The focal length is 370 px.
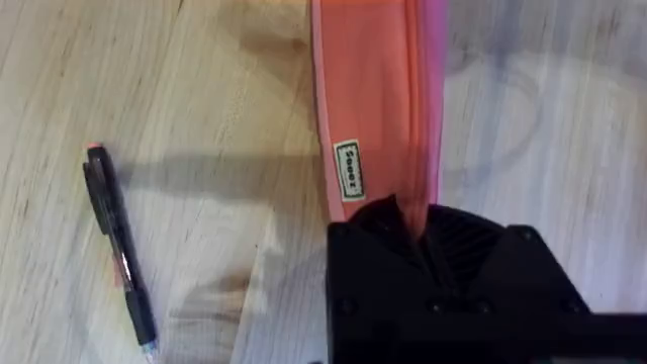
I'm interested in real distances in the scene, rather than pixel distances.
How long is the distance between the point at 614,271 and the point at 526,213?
0.090m

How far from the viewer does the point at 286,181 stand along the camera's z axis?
259 millimetres

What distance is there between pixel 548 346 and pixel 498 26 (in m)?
0.280

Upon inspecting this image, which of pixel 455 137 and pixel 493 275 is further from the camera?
pixel 455 137

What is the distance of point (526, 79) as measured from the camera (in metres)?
0.296

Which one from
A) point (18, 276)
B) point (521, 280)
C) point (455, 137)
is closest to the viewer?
point (521, 280)

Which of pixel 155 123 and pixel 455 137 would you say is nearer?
pixel 155 123

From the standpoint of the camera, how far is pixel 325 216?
261mm

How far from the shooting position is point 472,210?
28.1cm

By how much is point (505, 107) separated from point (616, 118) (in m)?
0.102

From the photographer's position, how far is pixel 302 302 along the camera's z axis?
10.03 inches

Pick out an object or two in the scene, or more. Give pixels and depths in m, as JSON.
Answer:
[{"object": "bag", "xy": [374, 101], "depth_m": 0.199}]

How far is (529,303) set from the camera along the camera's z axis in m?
0.103

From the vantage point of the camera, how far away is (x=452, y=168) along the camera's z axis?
0.919 ft

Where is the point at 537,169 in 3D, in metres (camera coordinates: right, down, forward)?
(0.172, -0.013, 0.292)

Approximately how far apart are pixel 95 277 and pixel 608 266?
1.246 feet

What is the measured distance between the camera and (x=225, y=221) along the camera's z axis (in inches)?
9.84

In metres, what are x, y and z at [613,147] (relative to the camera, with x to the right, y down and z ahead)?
(0.243, -0.032, 0.306)
